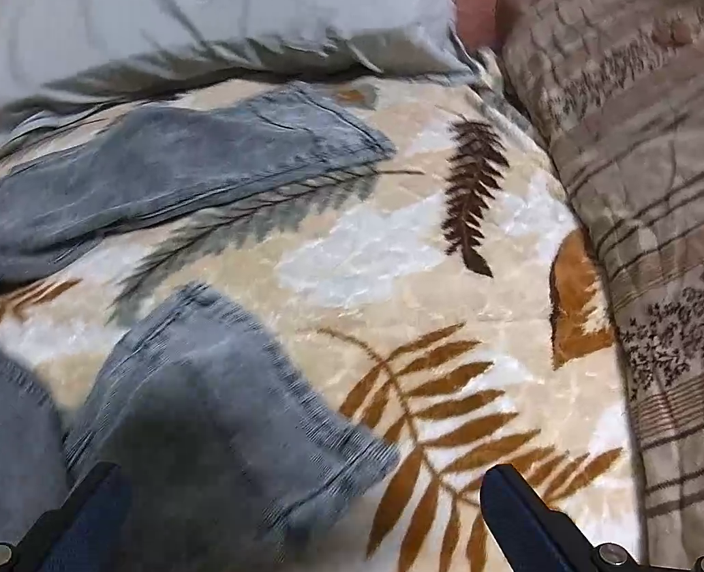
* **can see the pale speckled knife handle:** No
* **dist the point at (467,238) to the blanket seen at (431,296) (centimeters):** 6.7
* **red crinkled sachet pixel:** No red crinkled sachet in view
